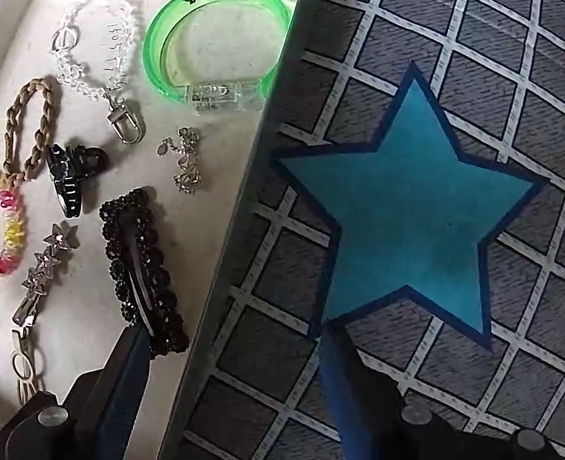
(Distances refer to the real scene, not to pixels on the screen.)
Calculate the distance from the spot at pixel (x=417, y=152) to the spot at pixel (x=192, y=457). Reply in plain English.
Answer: Best guess: 18.5 cm.
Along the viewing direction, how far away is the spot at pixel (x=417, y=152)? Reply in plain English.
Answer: Around 17.9 cm.
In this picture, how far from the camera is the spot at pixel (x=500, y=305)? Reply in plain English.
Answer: 17.1 cm, roughly.
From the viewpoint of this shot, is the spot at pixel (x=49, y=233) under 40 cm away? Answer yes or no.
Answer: Yes.
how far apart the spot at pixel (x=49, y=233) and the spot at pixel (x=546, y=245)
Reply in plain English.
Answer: 25.6 cm or so.
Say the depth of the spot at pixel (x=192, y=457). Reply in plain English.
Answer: Roughly 18.3 cm.
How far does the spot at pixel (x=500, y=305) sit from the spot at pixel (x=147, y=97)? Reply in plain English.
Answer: Estimated: 20.0 cm.
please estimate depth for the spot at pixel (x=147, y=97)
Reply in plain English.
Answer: It's 19.3 cm away.
